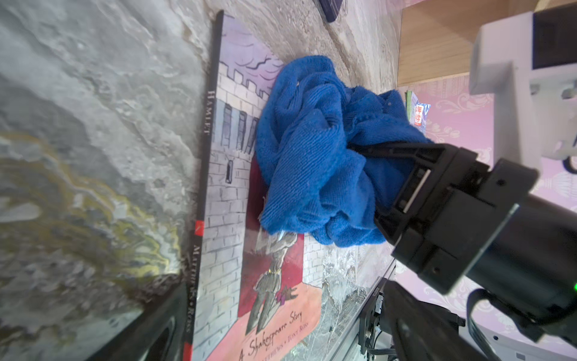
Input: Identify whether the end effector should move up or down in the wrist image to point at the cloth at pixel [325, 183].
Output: I'd say up.
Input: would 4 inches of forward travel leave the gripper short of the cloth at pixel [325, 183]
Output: No.
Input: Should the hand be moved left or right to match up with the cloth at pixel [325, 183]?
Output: Right, that's it.
